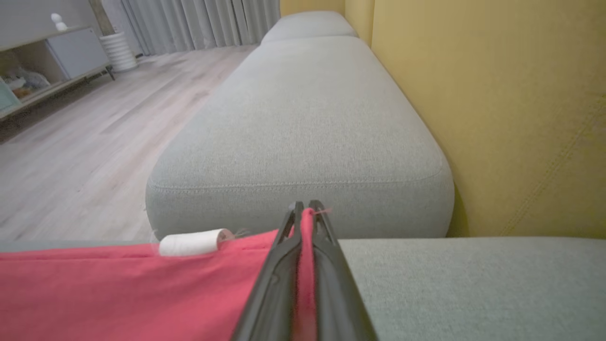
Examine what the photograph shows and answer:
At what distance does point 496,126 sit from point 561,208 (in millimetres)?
135

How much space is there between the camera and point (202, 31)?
2887 millimetres

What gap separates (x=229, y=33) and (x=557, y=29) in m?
3.424

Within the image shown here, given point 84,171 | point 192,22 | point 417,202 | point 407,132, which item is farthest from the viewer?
point 192,22

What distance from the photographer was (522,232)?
32.7cm

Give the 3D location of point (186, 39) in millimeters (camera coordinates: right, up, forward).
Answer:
(-1504, 1929, 2939)

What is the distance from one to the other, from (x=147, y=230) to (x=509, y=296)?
0.890 m

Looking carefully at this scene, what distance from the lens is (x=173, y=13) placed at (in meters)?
2.760

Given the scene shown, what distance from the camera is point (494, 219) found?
35.4 cm

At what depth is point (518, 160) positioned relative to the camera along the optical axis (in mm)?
302

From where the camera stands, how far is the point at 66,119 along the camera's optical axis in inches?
63.24

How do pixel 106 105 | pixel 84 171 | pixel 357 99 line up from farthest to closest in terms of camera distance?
pixel 106 105 → pixel 84 171 → pixel 357 99

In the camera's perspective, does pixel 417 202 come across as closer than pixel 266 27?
Yes

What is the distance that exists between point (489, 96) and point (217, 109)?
20.48 inches

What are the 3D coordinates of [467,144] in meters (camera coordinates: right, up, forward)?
(0.280, 0.077, 0.391)

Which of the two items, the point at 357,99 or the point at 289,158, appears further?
the point at 357,99

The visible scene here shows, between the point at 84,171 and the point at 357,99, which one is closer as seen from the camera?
the point at 357,99

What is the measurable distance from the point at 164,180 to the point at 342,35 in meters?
1.171

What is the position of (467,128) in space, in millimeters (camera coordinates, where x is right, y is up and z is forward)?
(280, 104, 391)

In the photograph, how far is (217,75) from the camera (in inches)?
80.27

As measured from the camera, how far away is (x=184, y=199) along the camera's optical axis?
1.265 feet

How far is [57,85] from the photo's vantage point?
1.731m

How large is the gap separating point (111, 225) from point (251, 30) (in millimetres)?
2954
